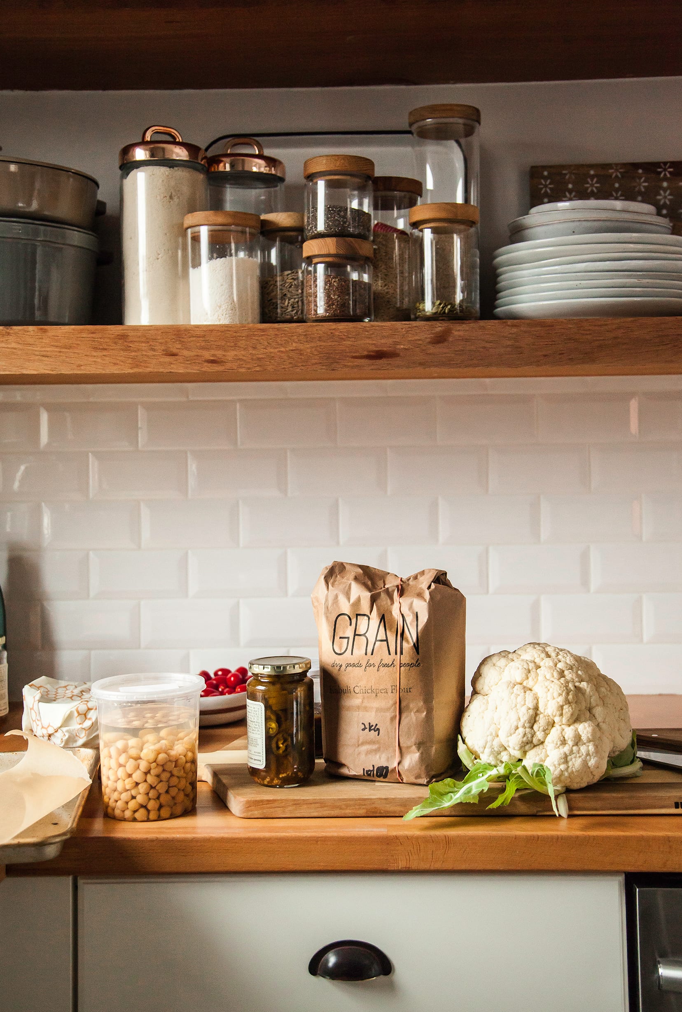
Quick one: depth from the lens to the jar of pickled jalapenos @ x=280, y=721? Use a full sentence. The estimated depth of the jar of pickled jalapenos @ x=280, y=721 from the camera is 148.7 centimeters.
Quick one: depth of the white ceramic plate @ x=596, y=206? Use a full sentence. The estimated depth of the white ceramic plate @ x=596, y=206 from the camera is 169.7 centimeters.
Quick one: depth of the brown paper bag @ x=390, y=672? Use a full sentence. The estimated depth of the brown paper bag @ x=390, y=672 from the camera is 150.1 centimeters.
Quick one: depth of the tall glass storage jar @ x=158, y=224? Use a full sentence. The estimated depth of the tall glass storage jar @ x=158, y=224 from the camera is 170.6 centimeters.
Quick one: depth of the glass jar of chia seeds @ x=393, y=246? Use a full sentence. The estimated depth of the glass jar of chia seeds @ x=393, y=246 from the camera is 172.8 centimeters.
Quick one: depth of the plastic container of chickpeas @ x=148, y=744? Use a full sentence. The estimated depth of the plastic container of chickpeas @ x=148, y=744 from the camera is 145.9 centimeters.
